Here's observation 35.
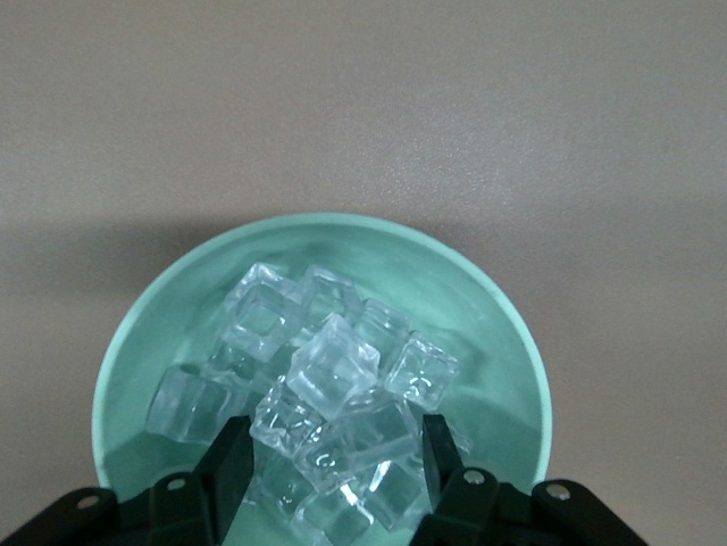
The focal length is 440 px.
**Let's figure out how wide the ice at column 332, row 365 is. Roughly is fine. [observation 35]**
Width-wise, the ice at column 332, row 365 comes in at 0.03 m.

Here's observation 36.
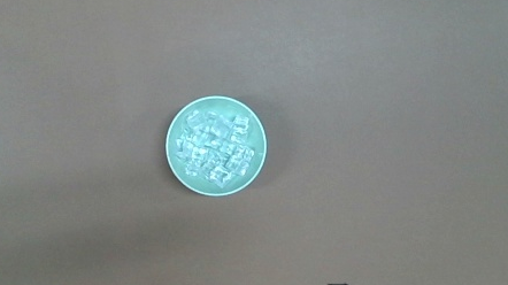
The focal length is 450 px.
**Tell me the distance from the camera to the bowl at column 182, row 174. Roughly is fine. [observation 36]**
The bowl at column 182, row 174 has a depth from the camera of 0.61 m.

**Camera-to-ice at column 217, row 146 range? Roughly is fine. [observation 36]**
The estimated depth of the ice at column 217, row 146 from the camera is 0.62 m.

